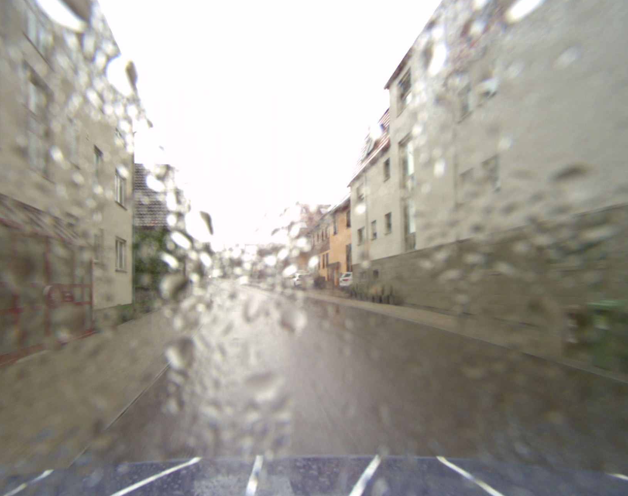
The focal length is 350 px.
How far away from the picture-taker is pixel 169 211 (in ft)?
68.5

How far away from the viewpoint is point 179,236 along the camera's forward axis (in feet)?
65.0

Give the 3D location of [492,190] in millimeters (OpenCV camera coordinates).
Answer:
(5329, -1689, 12010)

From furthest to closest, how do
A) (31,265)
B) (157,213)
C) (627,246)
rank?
(157,213) → (627,246) → (31,265)

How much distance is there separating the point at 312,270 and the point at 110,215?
2745 cm

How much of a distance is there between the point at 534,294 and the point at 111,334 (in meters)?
11.2

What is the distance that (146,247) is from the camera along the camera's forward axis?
19.1m

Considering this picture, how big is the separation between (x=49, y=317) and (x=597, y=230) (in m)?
11.3

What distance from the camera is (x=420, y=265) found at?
16.0 meters

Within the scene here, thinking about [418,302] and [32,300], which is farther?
[418,302]

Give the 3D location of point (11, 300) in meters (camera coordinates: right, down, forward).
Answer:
(-4.75, 0.81, 4.81)

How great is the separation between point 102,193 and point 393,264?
13749 millimetres

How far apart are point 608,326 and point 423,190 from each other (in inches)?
410

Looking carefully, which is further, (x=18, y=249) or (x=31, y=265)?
(x=31, y=265)

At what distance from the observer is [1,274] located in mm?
4655

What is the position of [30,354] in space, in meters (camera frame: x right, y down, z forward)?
(-4.91, 1.82, 5.29)

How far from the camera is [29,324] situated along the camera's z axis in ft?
17.4

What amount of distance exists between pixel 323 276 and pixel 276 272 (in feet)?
42.9

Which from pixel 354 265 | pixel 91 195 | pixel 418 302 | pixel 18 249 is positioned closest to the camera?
pixel 18 249

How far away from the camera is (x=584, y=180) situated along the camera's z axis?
8.77 m

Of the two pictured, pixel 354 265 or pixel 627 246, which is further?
pixel 354 265

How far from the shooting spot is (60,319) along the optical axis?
6.38 m

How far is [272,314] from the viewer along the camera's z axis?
46.5 feet
